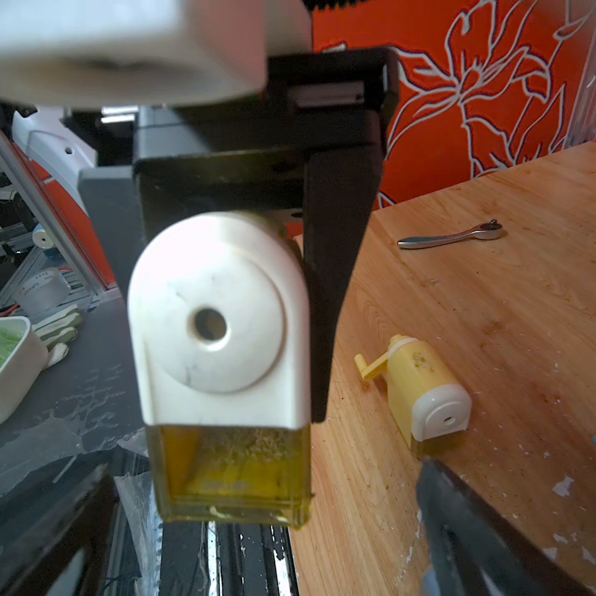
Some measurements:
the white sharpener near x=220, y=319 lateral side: left
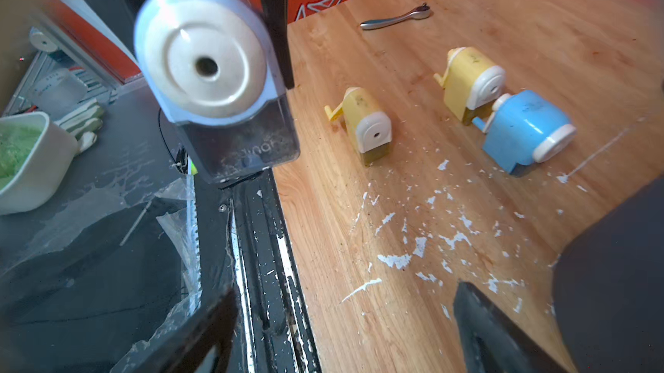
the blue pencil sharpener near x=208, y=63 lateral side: left
